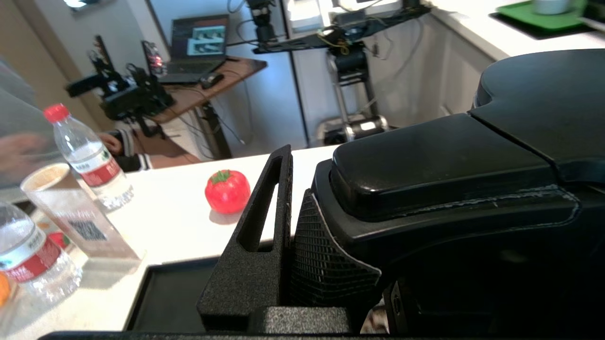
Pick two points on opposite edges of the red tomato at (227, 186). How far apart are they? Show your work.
Real size ≈ 7.8 cm
Edges: (227, 169), (227, 215)
Size in pixels = 215 − 169 = 46 px
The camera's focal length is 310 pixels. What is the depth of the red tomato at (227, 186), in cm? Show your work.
Depth = focal length × real size ÷ size in pixels = 310 × 7.8 ÷ 46 = 52.6 cm
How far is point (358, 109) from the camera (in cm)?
151.8
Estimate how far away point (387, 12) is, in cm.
128.0
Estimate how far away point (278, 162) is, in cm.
13.1
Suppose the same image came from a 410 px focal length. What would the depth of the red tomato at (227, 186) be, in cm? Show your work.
Depth = focal length × real size ÷ size in pixels = 410 × 7.8 ÷ 46 = 69.5 cm
